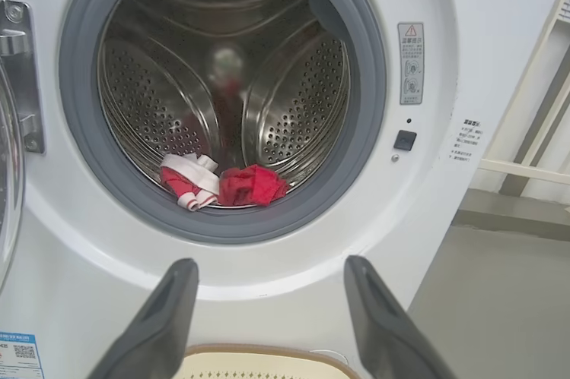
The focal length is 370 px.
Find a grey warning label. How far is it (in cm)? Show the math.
Pixel: (409, 29)
Opposite edges: (410, 22), (412, 104)
Size in the image = √((412 - 410)² + (104 - 22)²) = 82 px
Real size ≈ 8.1 cm
Depth = focal length × real size / size in the image = 370 × 8.1 / 82 = 36.5 cm
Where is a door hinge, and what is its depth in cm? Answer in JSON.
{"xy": [11, 35], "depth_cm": 31.4}
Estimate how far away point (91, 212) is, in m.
0.424
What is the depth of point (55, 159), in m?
0.389
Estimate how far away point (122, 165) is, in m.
0.426
